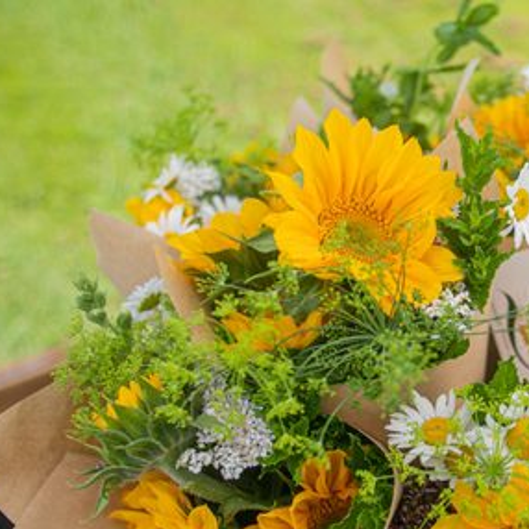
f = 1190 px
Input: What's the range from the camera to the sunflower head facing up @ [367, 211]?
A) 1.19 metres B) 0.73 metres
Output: B) 0.73 metres
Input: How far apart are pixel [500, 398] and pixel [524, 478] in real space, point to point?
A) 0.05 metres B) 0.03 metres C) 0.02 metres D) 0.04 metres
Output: A) 0.05 metres
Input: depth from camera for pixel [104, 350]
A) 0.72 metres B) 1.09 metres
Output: A) 0.72 metres
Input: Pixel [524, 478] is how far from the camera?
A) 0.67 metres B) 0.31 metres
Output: A) 0.67 metres
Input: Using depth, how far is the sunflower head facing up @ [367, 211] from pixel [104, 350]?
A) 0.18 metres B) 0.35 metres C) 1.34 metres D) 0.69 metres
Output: A) 0.18 metres
